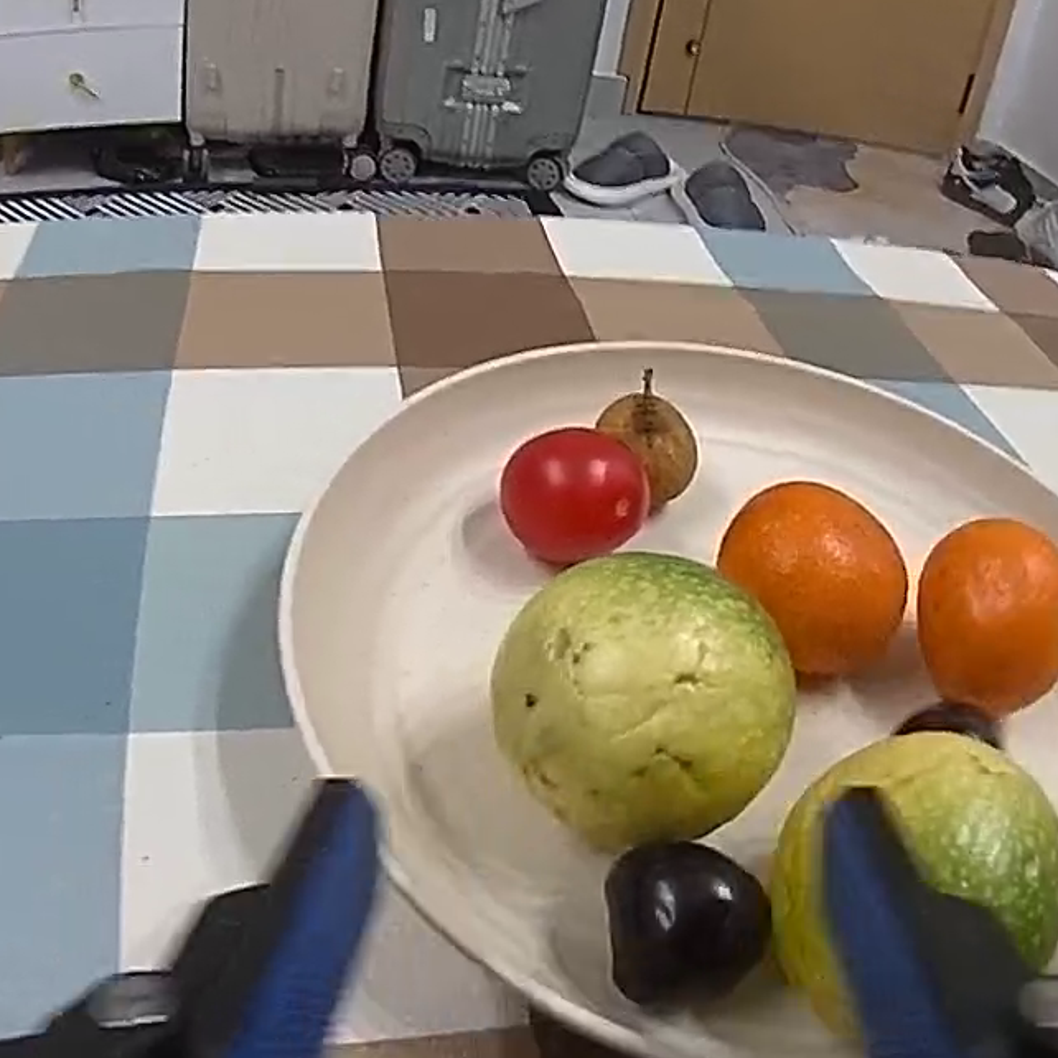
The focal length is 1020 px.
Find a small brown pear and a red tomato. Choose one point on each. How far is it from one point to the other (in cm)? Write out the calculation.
Small brown pear: at (658, 434), depth: about 23.6 cm
Red tomato: at (575, 495), depth: about 21.3 cm
Offset across the image: about 2.4 cm
Depth offset = 23.6 - 21.3 = 2.3 cm
Distance = sqrt(offset across the image^2 + depth offset^2) = sqrt(2.4^2 + 2.3^2) = 3.3 cm
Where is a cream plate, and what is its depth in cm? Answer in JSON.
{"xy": [401, 590], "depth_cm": 20.9}
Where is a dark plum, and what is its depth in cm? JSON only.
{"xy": [686, 910], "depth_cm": 14.0}
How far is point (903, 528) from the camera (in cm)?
26.0
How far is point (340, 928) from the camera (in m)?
0.10
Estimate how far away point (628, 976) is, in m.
0.14
